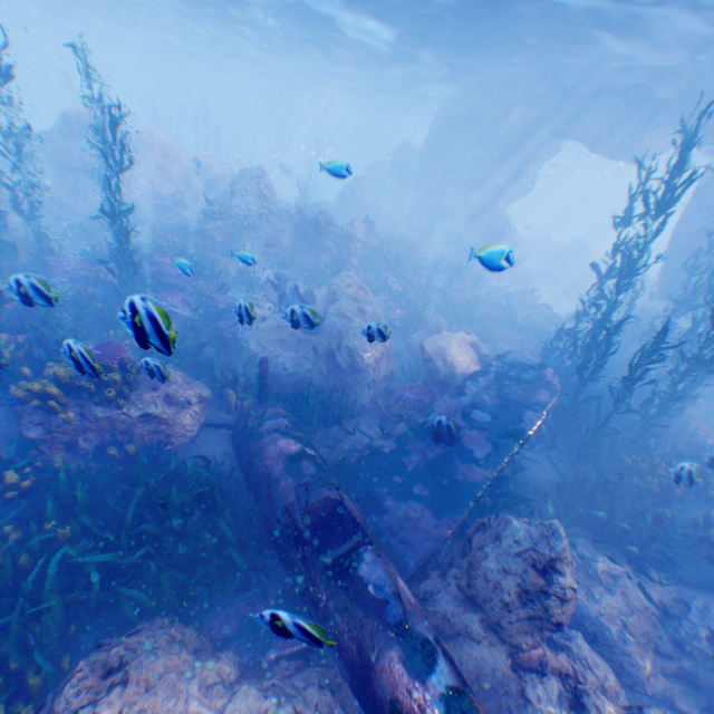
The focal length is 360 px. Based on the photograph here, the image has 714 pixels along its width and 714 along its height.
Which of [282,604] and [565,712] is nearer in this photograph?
[565,712]

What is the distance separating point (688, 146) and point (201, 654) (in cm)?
1312

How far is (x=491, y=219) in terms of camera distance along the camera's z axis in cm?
2745

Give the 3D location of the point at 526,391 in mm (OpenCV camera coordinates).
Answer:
(3935, 792, 8312)

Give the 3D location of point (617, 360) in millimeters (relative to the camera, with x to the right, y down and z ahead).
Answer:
(11527, 173, 15797)

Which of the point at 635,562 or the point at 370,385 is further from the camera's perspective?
the point at 370,385

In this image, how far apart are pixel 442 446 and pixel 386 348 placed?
4276mm

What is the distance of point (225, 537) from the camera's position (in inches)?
234

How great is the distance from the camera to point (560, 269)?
35125 millimetres

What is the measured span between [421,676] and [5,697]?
4369 mm

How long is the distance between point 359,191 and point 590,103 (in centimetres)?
1608

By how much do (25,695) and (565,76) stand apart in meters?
28.3

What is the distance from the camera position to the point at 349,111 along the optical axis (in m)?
57.5

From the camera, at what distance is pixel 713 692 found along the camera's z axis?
20.6 feet

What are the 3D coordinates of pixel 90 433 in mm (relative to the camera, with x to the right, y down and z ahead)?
(-4976, 1429, 6676)

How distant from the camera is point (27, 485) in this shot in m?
5.70

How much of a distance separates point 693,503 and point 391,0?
22.5 m

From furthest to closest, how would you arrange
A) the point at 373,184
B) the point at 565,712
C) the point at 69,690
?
the point at 373,184, the point at 565,712, the point at 69,690

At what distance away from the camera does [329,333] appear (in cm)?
1060

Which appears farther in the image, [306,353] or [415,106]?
[415,106]

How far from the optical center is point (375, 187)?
37.1m

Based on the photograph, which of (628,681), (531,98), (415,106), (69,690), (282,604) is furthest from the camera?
(415,106)

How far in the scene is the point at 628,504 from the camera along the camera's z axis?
8281 millimetres
